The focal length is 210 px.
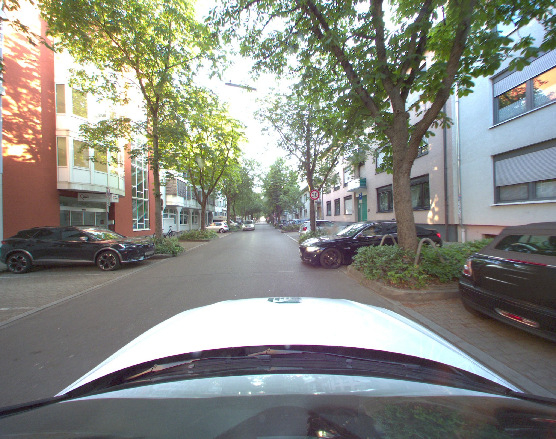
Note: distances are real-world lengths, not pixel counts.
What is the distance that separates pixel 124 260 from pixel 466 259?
9.13 metres

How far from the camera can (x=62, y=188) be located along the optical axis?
11337 millimetres

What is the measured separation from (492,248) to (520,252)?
1.06 feet

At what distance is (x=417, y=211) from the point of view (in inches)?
476

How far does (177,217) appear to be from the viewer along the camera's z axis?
2670 centimetres

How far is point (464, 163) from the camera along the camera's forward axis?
921 centimetres

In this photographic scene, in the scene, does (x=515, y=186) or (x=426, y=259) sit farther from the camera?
(x=515, y=186)

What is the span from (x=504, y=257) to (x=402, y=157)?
2.61 metres

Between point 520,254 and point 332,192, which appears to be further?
point 332,192

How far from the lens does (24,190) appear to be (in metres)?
9.71

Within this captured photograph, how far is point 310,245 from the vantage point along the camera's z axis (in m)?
6.72

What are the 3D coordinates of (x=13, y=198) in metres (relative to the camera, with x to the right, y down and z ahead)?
(-11.97, -0.86, 9.28)

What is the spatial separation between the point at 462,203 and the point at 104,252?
14.6 m

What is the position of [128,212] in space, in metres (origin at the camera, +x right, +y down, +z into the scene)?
(-12.70, -0.50, 17.23)

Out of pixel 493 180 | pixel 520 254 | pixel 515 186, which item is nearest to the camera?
pixel 520 254

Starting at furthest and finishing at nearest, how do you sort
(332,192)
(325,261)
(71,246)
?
(332,192)
(71,246)
(325,261)

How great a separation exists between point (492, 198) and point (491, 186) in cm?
48

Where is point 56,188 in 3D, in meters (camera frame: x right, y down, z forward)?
(-12.16, -1.58, 11.23)

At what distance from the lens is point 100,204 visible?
15.5m

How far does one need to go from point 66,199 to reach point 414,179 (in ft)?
71.4

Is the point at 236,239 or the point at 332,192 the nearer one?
the point at 236,239

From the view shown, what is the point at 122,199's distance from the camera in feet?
53.9

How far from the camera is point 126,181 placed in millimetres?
17031
